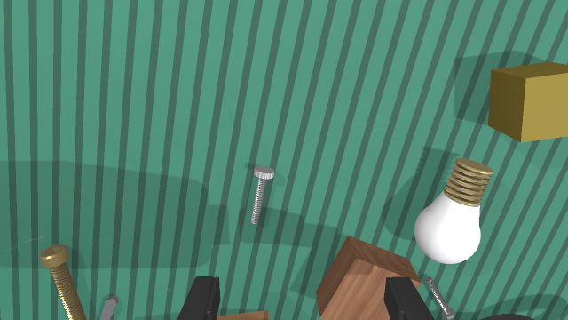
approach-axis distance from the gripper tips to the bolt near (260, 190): 0.029 metres.
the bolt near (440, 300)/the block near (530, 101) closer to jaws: The bolt.
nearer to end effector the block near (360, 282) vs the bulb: The block.
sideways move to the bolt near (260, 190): Left 0.019 metres.
